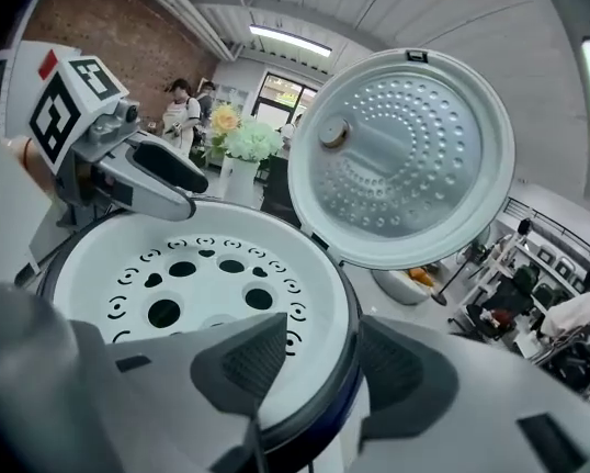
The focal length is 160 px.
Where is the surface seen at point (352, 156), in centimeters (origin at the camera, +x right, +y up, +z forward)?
(6.7, 9.7, 17.8)

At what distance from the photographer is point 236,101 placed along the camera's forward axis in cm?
286.9

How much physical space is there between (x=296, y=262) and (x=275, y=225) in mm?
60

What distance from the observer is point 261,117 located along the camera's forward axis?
343.5 cm

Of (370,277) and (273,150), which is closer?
(273,150)

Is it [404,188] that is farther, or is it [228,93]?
[228,93]

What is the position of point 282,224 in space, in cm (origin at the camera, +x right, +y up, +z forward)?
(-1.6, 1.5, 20.4)

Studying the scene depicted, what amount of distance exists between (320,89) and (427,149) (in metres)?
0.18

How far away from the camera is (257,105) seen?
10.670 feet

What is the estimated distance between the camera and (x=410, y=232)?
134 millimetres

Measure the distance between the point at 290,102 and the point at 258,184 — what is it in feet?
6.82

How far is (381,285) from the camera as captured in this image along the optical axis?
1.82 metres

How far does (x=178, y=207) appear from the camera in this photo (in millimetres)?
141

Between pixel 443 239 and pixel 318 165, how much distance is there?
0.18m

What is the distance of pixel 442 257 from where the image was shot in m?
0.10

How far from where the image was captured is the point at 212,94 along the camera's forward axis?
9.047 feet

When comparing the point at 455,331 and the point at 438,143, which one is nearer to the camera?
the point at 438,143
